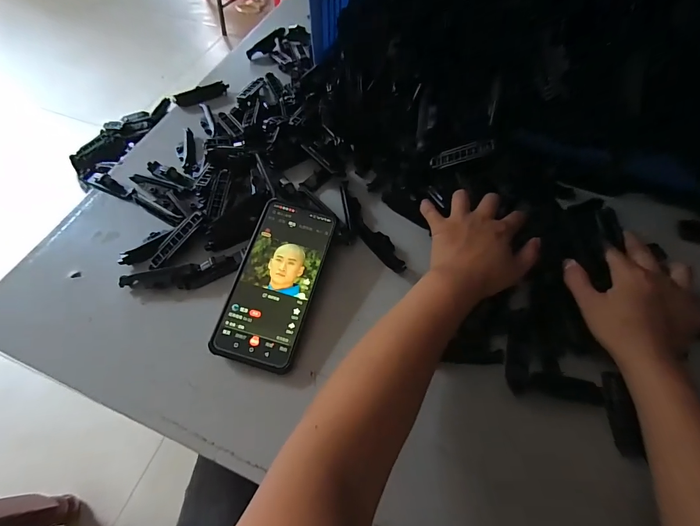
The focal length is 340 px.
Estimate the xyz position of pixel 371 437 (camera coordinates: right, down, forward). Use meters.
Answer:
(0.012, 0.099, 0.194)

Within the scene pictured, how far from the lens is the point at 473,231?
334 millimetres

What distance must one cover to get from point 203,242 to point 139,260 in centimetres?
7.0

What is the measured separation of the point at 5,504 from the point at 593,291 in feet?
3.02

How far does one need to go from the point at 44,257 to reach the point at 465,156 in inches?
19.31

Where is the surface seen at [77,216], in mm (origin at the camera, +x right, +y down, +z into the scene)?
(-328, -56, 411)

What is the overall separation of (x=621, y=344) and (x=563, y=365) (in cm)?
4.9

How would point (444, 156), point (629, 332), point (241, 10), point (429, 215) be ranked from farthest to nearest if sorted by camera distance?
point (241, 10) → point (444, 156) → point (429, 215) → point (629, 332)

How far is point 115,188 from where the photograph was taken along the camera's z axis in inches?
16.73

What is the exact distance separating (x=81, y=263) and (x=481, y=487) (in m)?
0.46

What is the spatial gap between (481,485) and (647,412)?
0.14 meters

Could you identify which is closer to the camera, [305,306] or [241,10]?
[305,306]

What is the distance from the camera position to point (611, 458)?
279 mm

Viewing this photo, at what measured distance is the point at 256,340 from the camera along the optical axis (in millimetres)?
320

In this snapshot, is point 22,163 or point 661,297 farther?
point 22,163

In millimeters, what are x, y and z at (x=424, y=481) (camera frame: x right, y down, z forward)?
(61, 180, 281)

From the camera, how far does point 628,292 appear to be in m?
0.30

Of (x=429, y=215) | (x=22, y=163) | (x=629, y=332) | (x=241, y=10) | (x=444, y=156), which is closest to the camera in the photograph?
(x=629, y=332)

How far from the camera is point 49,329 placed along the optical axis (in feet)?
1.11

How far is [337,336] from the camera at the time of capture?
1.108 feet

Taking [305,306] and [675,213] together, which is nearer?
[305,306]

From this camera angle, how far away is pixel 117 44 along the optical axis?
1922mm

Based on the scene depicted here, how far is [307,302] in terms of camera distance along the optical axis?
0.34m
